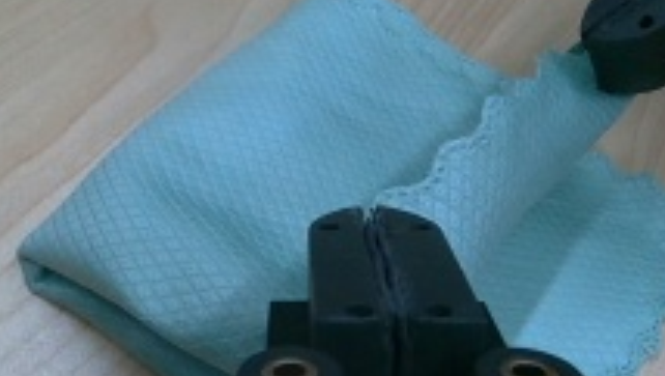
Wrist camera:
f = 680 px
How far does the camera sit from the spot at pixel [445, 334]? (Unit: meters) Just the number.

0.077

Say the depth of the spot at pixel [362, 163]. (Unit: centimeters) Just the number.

16.4

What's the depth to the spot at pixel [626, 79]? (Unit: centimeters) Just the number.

14.8

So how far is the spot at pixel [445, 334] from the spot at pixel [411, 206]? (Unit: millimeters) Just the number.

47

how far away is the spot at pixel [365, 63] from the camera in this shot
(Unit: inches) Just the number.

7.5

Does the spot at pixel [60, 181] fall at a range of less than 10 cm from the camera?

No

